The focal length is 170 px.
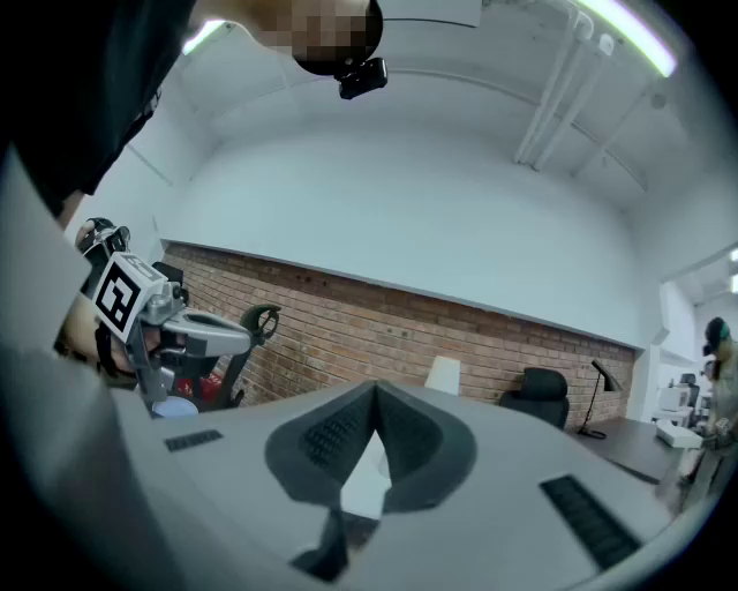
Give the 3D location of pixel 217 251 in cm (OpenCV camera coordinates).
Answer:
(-139.9, -40.9, 123.4)

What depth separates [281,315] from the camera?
3.374ft

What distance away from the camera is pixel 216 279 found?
1163 millimetres

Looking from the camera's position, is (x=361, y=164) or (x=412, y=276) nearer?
(x=412, y=276)

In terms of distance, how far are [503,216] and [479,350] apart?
85.1 centimetres

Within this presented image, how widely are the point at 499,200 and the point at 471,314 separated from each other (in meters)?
0.81

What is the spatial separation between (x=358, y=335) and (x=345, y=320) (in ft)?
0.37

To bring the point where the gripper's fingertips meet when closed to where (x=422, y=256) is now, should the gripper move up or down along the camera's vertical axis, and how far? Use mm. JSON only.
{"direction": "up", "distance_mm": 262}

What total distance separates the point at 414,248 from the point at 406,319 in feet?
1.27

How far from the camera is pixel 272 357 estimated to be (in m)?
0.97

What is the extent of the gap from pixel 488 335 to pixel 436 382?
465 mm

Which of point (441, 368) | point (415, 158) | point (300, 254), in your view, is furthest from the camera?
point (415, 158)

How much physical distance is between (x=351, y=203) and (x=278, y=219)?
1.667ft

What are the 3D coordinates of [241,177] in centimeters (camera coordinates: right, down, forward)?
(-127.5, -115.5, 125.5)

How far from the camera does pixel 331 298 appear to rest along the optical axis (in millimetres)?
1024

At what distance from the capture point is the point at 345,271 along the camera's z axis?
902mm

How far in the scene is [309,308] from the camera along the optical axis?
1022 millimetres

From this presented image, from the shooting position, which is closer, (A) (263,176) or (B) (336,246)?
(B) (336,246)

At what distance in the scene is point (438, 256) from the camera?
34.60 inches

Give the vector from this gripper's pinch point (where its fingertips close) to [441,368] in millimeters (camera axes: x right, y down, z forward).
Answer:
(299, 259, 594)

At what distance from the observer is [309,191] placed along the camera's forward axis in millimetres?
1073

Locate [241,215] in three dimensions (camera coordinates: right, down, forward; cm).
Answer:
(-104.0, -64.2, 111.3)

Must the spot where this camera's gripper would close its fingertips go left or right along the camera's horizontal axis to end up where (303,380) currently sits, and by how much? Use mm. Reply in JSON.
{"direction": "left", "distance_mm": 398}

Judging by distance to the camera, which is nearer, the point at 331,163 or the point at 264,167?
the point at 331,163

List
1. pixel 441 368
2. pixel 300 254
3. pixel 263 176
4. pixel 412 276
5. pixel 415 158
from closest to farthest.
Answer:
pixel 441 368, pixel 412 276, pixel 300 254, pixel 415 158, pixel 263 176

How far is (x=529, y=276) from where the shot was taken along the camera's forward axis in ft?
2.66

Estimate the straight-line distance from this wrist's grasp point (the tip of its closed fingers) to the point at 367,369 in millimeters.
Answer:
873
